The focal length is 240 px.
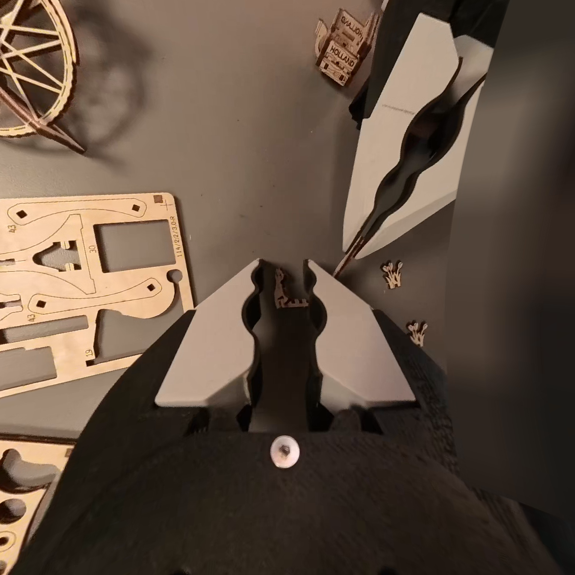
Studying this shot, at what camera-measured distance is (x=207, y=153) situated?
145 mm

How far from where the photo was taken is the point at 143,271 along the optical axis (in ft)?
0.428

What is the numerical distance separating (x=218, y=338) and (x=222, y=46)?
177mm

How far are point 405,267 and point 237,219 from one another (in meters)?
0.135

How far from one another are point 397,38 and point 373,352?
0.131 m

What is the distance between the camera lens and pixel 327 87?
0.170m

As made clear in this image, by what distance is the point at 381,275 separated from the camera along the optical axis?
0.185 metres

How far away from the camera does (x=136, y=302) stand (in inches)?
5.11

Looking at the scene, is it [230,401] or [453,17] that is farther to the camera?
[453,17]

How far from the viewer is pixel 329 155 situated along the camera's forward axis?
0.561 ft

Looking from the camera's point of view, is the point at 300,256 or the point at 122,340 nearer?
the point at 122,340

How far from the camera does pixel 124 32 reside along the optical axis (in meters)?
0.131

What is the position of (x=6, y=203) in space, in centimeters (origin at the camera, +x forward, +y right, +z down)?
(11.2, -13.1, -3.9)

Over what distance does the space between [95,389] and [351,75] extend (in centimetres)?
24.1

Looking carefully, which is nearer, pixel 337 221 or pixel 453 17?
pixel 453 17

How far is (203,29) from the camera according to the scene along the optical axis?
5.65 inches

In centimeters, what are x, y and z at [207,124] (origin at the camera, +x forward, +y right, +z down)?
(14.5, -4.8, -9.8)

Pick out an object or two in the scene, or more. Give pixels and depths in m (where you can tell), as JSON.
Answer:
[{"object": "small house model", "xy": [339, 46], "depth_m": 0.147}, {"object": "built spoked wheel", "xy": [31, 78]}]
